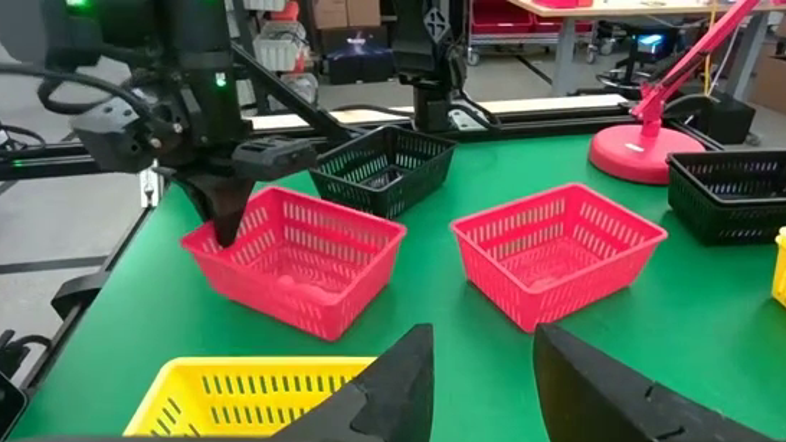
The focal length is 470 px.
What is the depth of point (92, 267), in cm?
175.9
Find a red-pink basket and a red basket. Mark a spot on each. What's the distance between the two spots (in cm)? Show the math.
Red-pink basket: pixel (556, 246), depth ≈ 46.2 cm
Red basket: pixel (303, 268), depth ≈ 43.4 cm
Offset in the image plane ≈ 24.4 cm
Depth offset = 46.2 - 43.4 = 2.8 cm
Total distance = √(offset in the image plane² + depth offset²) = √(24.4² + 2.8²) = 24.6 cm
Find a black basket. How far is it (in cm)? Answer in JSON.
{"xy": [747, 203], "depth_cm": 42.1}
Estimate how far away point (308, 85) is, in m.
2.796
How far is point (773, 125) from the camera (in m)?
2.812
